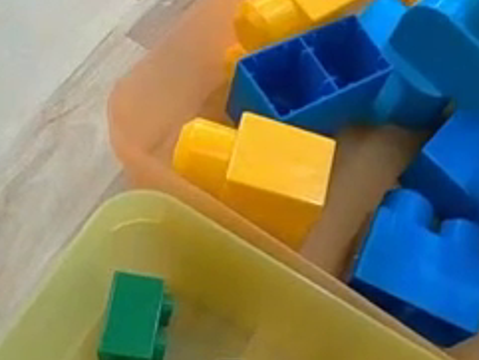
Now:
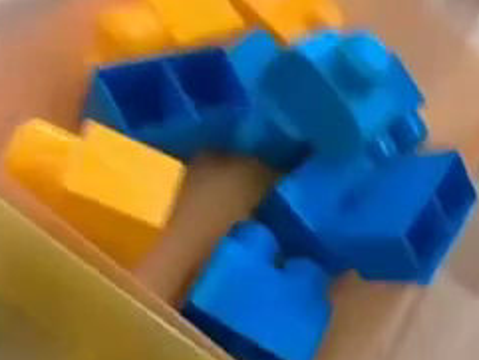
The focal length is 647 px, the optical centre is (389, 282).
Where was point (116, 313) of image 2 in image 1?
[292, 294]
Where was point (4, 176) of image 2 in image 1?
[175, 176]
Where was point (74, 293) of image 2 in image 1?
[251, 279]
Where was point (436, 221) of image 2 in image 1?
out of view
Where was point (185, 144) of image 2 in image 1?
[330, 119]
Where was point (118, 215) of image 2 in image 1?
[282, 199]
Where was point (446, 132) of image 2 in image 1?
out of view
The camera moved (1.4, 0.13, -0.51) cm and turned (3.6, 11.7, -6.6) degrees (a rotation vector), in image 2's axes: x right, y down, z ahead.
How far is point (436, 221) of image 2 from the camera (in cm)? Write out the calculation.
Same point in image 1: out of view, so can't triangulate
Estimated depth ≈ 29.8 cm
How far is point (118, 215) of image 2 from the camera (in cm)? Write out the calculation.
Same point in image 1: (282, 199)
Lens distortion: small
Without the rotation = (282, 199) rotated by (-3.6, -11.7, 6.6) degrees = (150, 216)
Shift in x = 150 - 118 = 32 px
Pixels from centre = 150 - 389 = -239 px
Depth = (focal length · move right - pixels from centre · move ahead) / shift = (647 · 1.4 - (-239) · (-0.51)) / 32 = (905.8 - 121.89) / 32 = 783.91 / 32 = 24.5 cm
